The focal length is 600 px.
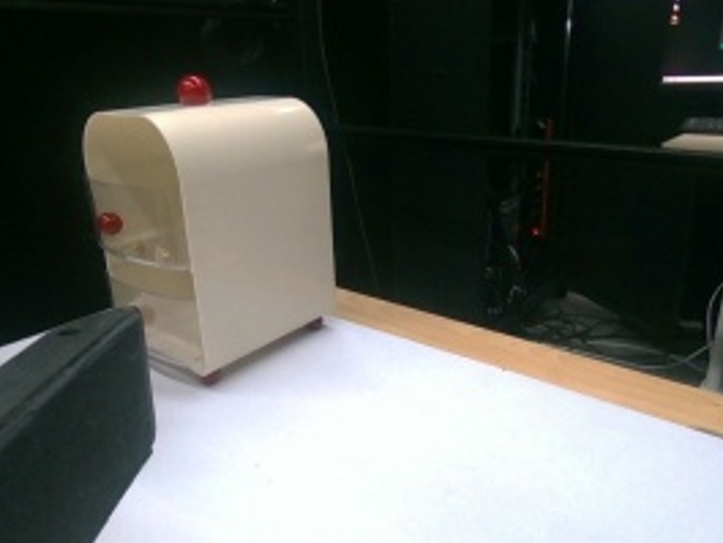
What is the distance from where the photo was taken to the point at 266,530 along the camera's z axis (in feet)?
1.08

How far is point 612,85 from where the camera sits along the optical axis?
6.578 ft

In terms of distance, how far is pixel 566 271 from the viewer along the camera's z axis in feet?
7.66

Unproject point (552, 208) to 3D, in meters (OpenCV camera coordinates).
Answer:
(0.748, -0.245, 2.310)

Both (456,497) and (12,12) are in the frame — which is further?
(12,12)

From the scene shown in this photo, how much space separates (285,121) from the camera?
49.7 cm

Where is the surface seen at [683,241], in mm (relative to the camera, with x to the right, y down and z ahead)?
(954, -89, 1730)

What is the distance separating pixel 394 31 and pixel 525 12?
61.1 cm

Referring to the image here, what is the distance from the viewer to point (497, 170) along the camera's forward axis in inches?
79.50

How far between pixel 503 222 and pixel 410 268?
0.42 meters

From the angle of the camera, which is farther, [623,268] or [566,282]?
[566,282]

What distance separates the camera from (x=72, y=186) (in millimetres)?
1335

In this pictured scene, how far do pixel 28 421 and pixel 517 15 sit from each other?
222.9 centimetres

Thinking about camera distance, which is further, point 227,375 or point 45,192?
point 45,192

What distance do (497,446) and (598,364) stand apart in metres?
0.18

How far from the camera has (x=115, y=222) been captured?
1.544 feet

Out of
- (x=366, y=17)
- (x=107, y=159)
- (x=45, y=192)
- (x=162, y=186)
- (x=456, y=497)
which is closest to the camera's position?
(x=456, y=497)

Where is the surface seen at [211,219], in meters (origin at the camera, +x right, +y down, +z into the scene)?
(-0.110, -0.038, 0.440)

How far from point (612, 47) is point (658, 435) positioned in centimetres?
190.5

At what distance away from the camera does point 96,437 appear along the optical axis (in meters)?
0.08

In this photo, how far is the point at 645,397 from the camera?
1.553 feet

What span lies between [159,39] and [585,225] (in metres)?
1.56

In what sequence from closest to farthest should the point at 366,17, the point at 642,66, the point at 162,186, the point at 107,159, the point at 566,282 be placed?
the point at 162,186
the point at 107,159
the point at 366,17
the point at 642,66
the point at 566,282
